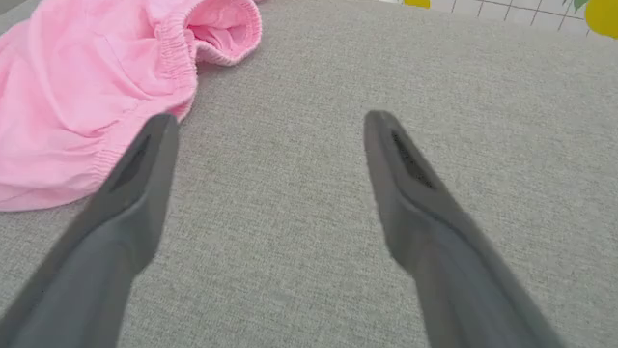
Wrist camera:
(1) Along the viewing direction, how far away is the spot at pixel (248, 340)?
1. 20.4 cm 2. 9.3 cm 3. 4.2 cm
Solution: 1.
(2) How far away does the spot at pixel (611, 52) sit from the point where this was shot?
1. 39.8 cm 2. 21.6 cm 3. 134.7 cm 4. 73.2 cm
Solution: 1.
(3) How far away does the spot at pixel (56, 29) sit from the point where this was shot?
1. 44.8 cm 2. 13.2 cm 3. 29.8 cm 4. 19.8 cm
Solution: 3.
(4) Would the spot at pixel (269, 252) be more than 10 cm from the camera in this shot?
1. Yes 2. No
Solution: 1.
